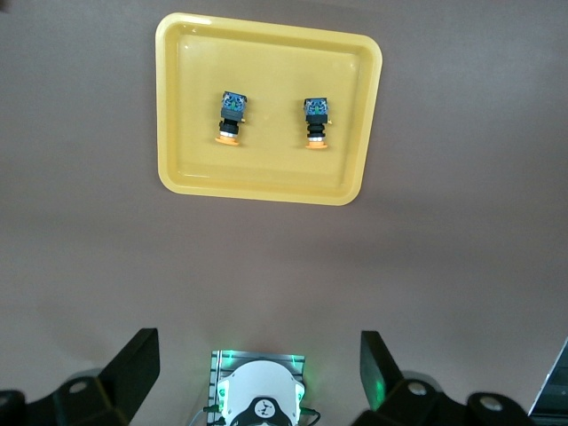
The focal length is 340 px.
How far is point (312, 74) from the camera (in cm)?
53.9
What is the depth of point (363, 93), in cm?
53.8
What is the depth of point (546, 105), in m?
0.575
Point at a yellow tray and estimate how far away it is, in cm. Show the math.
Position in the image: (266, 61)
Edges: (156, 100), (371, 125)
Span in the image = sqrt((371 - 156)**2 + (125 - 100)**2) = 216 px
Real span ~ 33.2 cm
Depth = focal length * real span / span in the image = 340 * 33.2 / 216 = 52.3 cm
